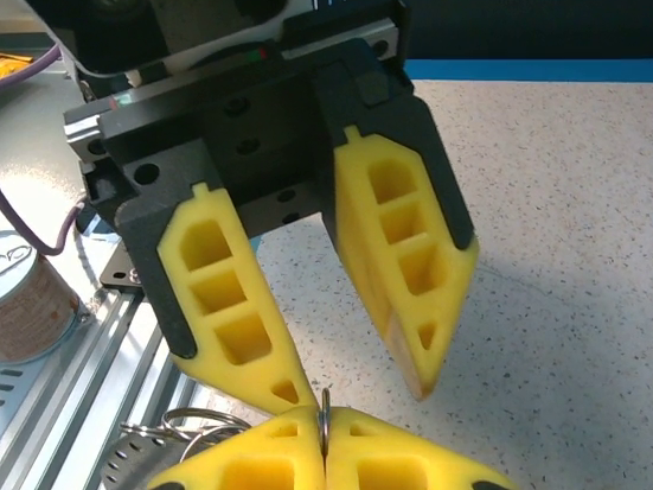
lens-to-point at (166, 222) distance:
10.7 centimeters
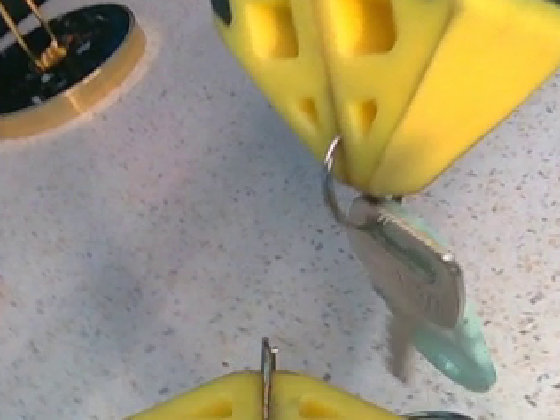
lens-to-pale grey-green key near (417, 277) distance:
11.2 centimeters
